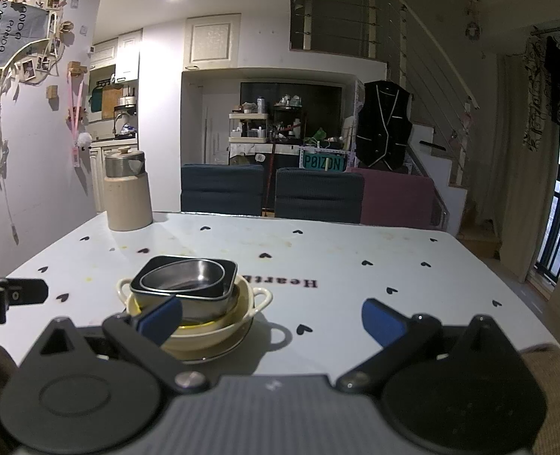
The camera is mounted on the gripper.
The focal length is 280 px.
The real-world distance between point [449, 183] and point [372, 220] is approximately 0.88 meters.
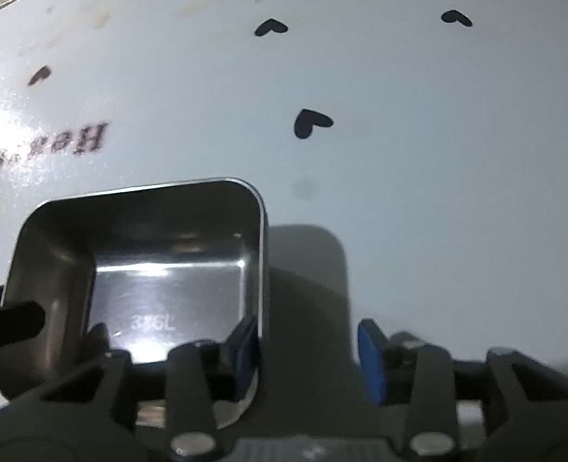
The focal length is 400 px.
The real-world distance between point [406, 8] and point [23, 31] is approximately 0.45 meters.
